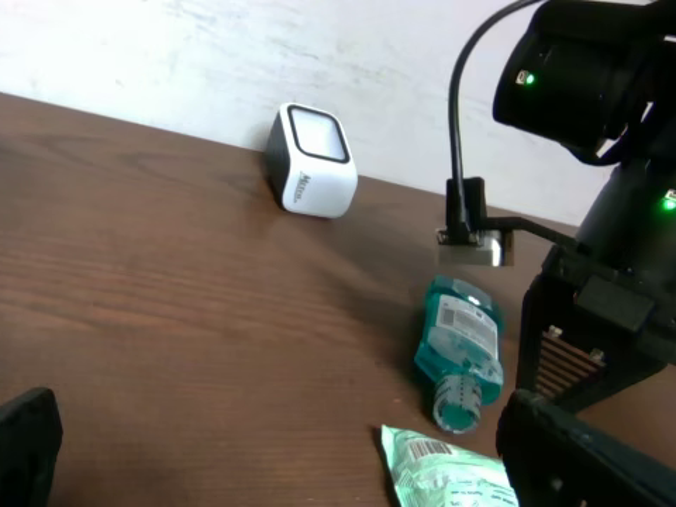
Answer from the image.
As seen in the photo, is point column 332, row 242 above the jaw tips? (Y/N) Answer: Y.
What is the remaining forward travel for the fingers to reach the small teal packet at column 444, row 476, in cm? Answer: ~11.1 centimeters.
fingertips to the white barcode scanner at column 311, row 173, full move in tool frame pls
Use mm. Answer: 37 millimeters right, 66 millimeters down, 407 millimeters forward.
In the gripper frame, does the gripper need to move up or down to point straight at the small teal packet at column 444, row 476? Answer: Down.
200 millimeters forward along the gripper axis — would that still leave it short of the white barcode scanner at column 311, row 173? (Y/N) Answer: Y.
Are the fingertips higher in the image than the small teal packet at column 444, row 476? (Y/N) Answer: Y.
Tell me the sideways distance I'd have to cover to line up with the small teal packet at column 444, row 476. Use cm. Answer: 9.9 centimeters right.
